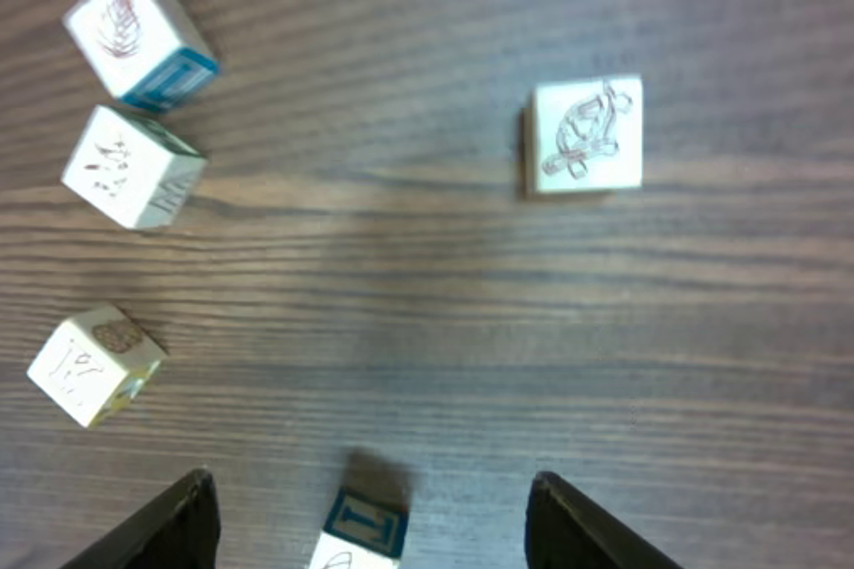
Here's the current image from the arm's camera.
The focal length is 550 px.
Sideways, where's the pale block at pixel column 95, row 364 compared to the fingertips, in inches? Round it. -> left 4 in
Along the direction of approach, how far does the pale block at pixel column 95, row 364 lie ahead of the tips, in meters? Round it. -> 0.09 m
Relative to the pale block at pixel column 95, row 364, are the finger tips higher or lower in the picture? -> lower
